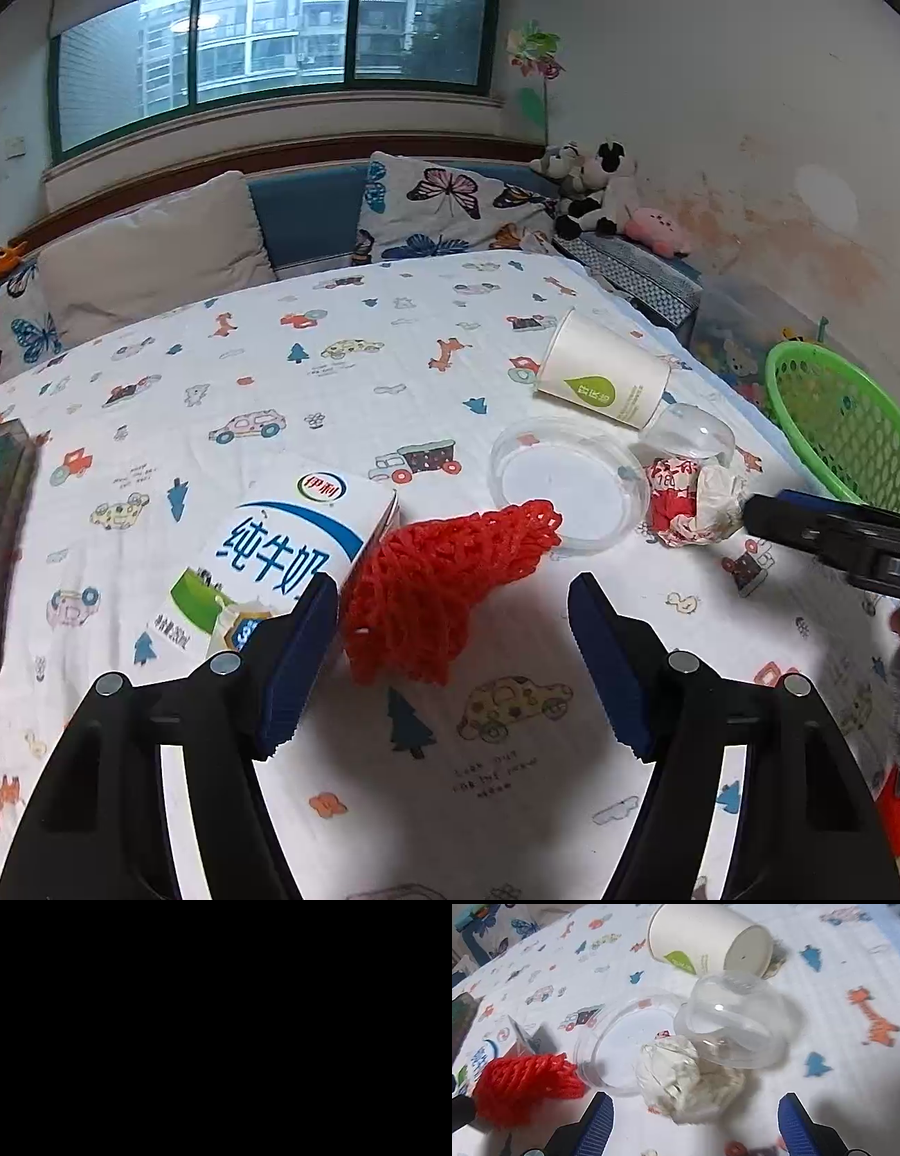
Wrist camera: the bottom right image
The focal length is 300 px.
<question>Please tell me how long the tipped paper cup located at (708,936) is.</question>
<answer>4.0 inches.</answer>
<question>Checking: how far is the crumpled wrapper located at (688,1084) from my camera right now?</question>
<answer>5.3 inches.</answer>
